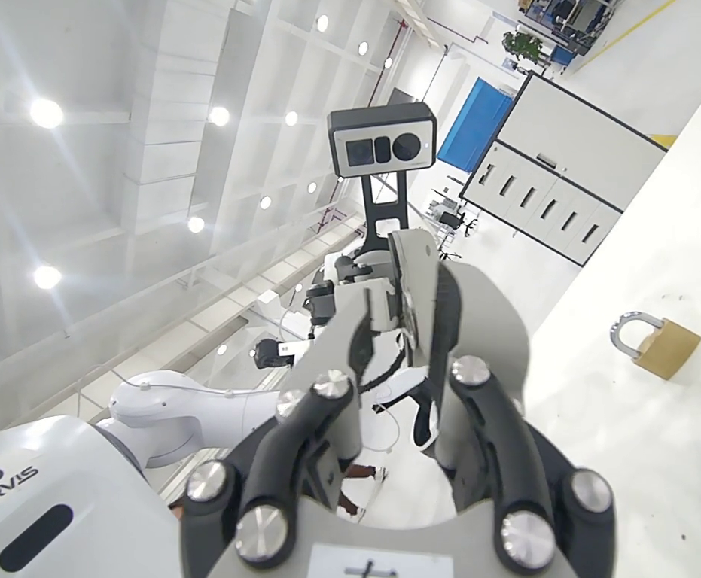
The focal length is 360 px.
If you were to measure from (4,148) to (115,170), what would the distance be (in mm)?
833

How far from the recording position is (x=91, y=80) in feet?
8.79

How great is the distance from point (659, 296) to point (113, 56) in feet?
11.85

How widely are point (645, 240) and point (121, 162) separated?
12.444 feet

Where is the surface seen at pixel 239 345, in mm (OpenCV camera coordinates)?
(-1516, 779, 5147)

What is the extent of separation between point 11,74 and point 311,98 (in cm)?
324.6

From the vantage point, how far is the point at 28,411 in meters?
3.53

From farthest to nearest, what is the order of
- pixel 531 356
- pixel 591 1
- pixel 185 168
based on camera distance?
pixel 591 1, pixel 185 168, pixel 531 356

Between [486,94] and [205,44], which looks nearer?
[486,94]

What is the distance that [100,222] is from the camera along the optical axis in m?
3.34

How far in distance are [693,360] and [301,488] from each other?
326mm

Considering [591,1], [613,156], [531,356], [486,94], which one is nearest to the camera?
[531,356]

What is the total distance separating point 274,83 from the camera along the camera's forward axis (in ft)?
13.47

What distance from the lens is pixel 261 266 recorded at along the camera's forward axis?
5.82m

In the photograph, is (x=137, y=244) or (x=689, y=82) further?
(x=137, y=244)

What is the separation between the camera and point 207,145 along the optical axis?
3.91 m

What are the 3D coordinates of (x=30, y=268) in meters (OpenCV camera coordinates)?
(-2.603, -0.169, 2.991)

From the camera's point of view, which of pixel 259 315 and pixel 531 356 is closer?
pixel 531 356

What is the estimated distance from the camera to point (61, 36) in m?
2.36

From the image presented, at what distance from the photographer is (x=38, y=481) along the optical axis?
1.196ft

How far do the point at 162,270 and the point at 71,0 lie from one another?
256.6cm

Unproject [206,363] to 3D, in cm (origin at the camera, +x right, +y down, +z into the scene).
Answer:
(-184.4, 96.5, 482.1)

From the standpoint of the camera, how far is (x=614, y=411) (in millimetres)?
306
